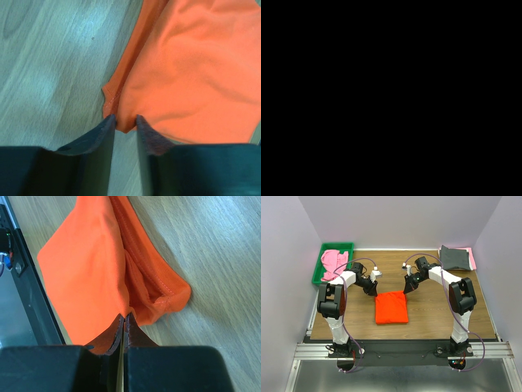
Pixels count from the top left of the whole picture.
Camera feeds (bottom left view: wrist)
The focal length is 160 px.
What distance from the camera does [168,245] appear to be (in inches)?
7.31

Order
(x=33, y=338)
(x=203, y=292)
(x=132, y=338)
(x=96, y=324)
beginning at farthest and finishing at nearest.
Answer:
(x=33, y=338), (x=96, y=324), (x=203, y=292), (x=132, y=338)

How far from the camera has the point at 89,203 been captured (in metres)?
0.21

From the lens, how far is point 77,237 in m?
0.23

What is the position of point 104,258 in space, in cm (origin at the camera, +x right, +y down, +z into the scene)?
(-3.5, -4.7, 20.7)

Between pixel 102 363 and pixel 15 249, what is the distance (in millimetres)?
501

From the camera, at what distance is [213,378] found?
0.03m

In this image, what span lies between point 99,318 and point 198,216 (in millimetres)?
175

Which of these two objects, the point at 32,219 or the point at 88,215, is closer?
the point at 88,215

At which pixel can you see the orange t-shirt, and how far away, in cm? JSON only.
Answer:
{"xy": [86, 265], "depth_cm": 22.8}

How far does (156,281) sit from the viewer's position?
192 millimetres

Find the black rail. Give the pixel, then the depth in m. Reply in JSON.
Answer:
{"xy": [25, 278], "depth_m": 0.431}

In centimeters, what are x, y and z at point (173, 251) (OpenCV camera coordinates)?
(4.8, -5.0, 18.3)

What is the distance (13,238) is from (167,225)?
0.43 metres

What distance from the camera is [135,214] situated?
19.8cm

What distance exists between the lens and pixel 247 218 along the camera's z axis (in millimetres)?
140

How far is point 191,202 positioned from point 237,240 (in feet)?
0.20

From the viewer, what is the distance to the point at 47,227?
0.33 meters

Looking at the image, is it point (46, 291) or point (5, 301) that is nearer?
point (46, 291)
